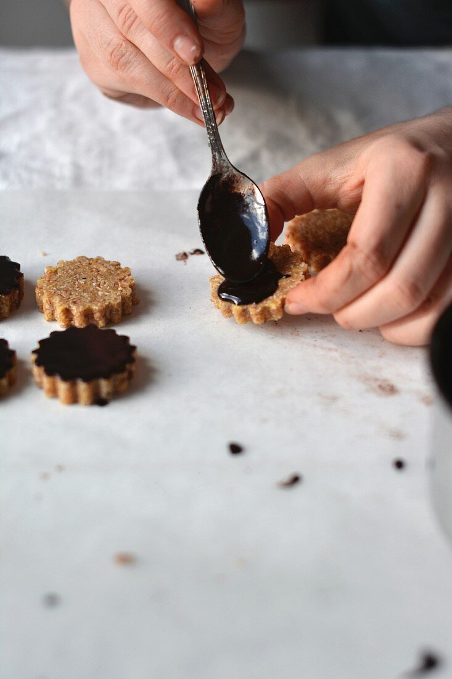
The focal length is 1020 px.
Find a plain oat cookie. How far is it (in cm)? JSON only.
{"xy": [86, 292], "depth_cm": 47.5}
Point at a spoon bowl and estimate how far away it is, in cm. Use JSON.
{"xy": [234, 224], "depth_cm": 46.8}
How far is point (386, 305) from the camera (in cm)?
42.7
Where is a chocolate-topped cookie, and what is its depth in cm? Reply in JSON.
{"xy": [84, 365], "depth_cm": 42.5}
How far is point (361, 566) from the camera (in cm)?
36.1
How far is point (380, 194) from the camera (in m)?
0.420
